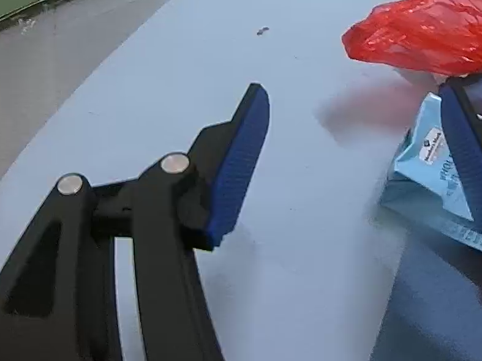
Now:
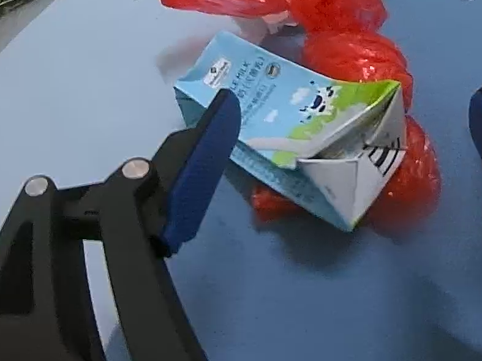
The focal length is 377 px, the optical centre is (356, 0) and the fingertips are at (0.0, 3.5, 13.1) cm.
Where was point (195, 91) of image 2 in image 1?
[416, 172]
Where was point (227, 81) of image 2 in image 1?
[443, 155]
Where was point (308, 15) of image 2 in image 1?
out of view
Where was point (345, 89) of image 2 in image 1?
out of view
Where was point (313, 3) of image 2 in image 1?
out of view
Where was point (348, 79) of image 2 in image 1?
out of view
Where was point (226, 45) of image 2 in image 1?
[442, 112]
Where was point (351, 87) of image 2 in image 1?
out of view
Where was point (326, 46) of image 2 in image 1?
out of view
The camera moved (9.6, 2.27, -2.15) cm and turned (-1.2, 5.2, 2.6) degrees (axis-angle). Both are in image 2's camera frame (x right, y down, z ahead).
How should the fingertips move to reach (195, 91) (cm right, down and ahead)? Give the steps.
Same point in image 1: (416, 172)
Lens distortion: too large to triangulate
Depth ≈ 16.7 cm
Right of the camera ≈ -7.8 cm
Down from the camera ≈ 4.4 cm
From the fingertips = (right, down, depth) − fingertips = (-7.8, 4.4, 16.7) − (0.0, 3.5, 13.1) = (-7.8, 0.9, 3.6) cm
Would closing now pinch that exact spot? no
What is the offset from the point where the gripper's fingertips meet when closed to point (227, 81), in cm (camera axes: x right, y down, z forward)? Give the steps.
Same point in image 1: (443, 155)
Lens distortion: too large to triangulate
Depth ≈ 17.6 cm
Right of the camera ≈ -6.4 cm
Down from the camera ≈ 4.0 cm
From the fingertips = (right, down, depth) − fingertips = (-6.4, 4.0, 17.6) − (0.0, 3.5, 13.1) = (-6.4, 0.5, 4.5) cm
Would closing now pinch that exact spot? no
